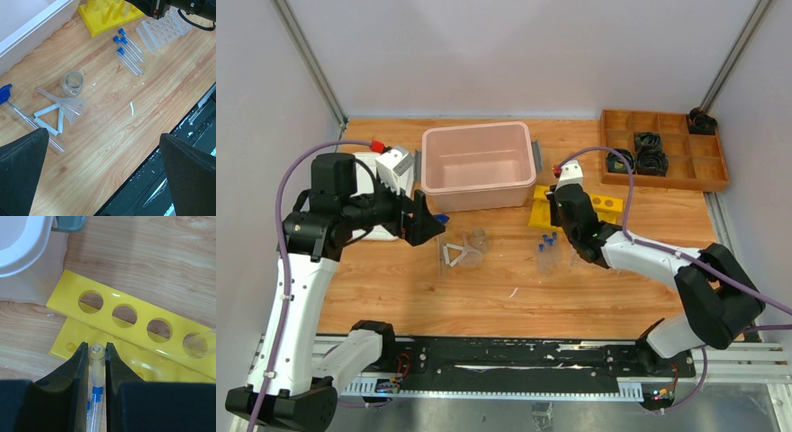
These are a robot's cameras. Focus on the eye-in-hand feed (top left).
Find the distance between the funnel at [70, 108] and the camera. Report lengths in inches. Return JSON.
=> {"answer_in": 15.9}
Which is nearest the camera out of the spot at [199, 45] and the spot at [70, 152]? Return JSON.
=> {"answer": "spot at [70, 152]"}
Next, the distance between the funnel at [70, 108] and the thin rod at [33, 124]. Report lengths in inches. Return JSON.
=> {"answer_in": 3.2}
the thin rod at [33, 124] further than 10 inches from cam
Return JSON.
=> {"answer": true}
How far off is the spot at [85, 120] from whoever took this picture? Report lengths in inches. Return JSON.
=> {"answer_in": 16.8}
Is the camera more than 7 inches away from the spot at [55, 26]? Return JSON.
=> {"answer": true}
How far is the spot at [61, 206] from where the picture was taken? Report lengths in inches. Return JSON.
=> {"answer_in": 15.2}
